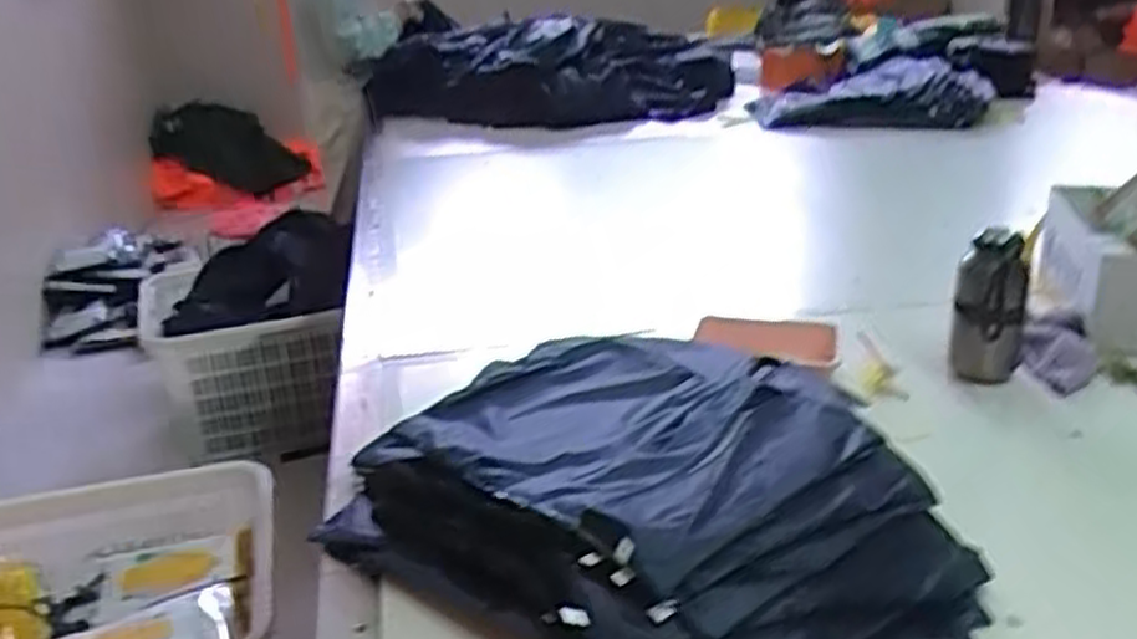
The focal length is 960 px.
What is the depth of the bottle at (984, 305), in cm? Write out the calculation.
Edges: (997, 225), (978, 383)
Actual size ~ 17.7 cm
Apparent size = sqrt((997 - 978)**2 + (383 - 225)**2) = 159 px
Distance = focal length * actual size / apparent size = 960 * 17.7 / 159 = 106.9 cm
